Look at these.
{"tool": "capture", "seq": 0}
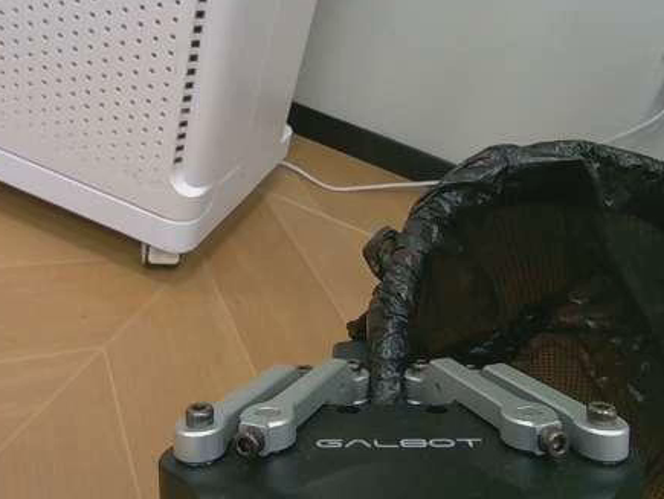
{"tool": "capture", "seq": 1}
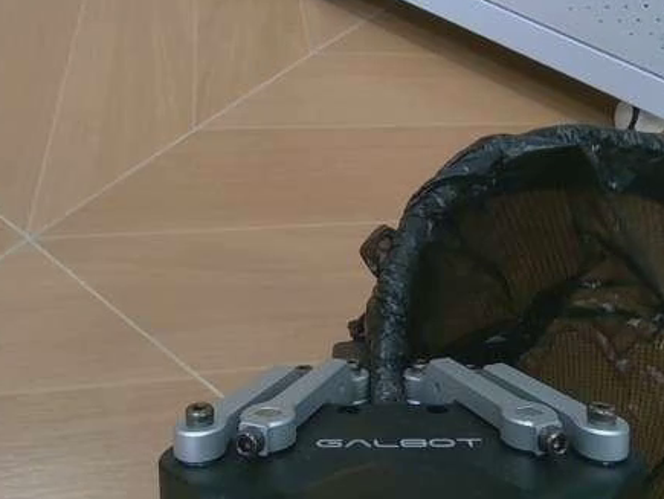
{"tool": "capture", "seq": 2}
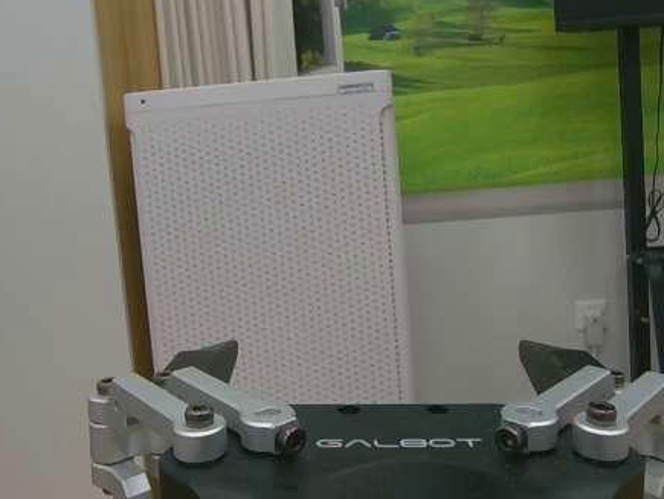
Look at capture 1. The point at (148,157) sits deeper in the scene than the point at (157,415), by 6.6 inches.
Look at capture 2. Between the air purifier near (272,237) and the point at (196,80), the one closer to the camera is the air purifier near (272,237).
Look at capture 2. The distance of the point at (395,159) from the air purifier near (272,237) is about 11.7 inches.
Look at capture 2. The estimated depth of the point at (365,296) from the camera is 48.8 inches.
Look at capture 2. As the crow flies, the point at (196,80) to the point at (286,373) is 31.6 inches.
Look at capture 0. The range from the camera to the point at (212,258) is 31.3 inches.
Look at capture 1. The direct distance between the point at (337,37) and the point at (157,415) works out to 21.5 inches.
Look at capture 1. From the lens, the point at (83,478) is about 16.3 inches away.
